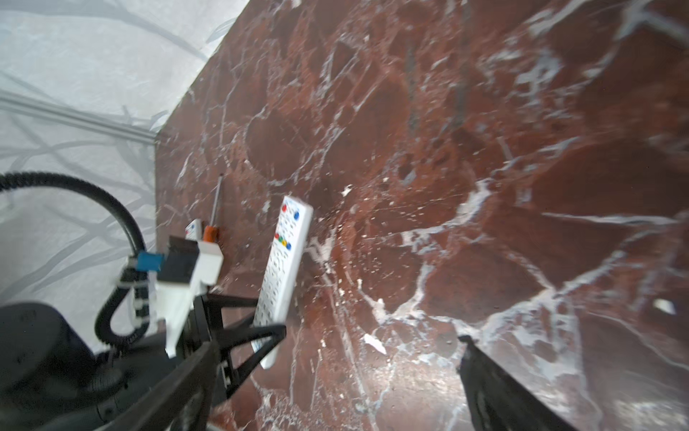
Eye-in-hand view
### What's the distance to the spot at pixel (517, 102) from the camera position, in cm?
18.8 cm from the camera.

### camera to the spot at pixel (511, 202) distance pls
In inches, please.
7.4 in.

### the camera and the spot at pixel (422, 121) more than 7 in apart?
Yep

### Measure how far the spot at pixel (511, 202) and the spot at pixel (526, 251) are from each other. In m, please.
Straight line: 0.036 m.

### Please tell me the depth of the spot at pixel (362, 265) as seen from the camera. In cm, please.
26.8 cm.

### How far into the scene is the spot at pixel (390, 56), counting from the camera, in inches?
Roughly 10.2 in.

